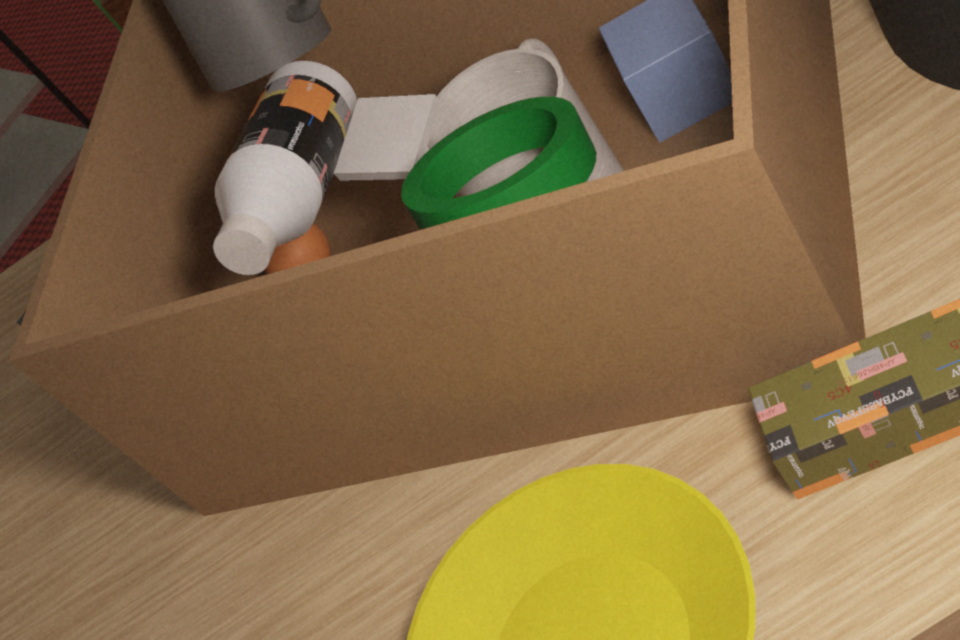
camera-to-bottle at x=281, y=164 distance (centimetres):
75.4
the tile at x=386, y=137 z distance from camera (centimetres):
80.1
measured depth of the block at x=669, y=64 (centimetres):
80.9
measured depth of the surface at x=7, y=473 (centimetres):
96.8
viewer distance to the surface at x=293, y=262 (centimetres):
89.5
depth reading for the surface at x=359, y=432 (centimetres):
76.3
viewer distance to the surface at x=780, y=346 (centimetres):
67.4
